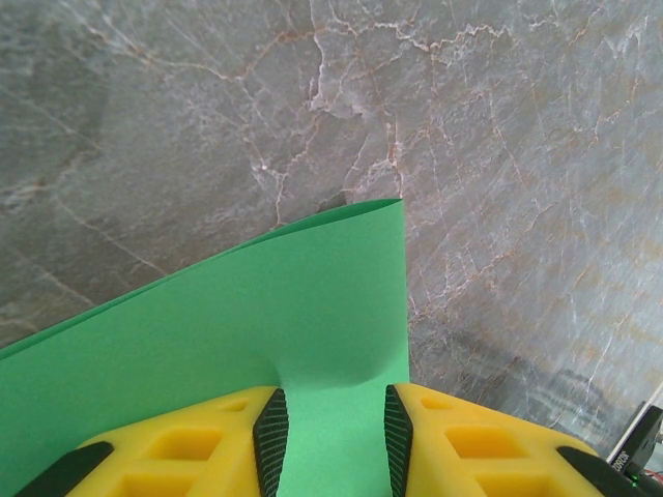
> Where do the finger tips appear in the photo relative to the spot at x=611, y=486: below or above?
above
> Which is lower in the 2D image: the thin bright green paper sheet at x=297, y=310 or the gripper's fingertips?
the gripper's fingertips
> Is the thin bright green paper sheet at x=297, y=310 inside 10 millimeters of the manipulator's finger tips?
no
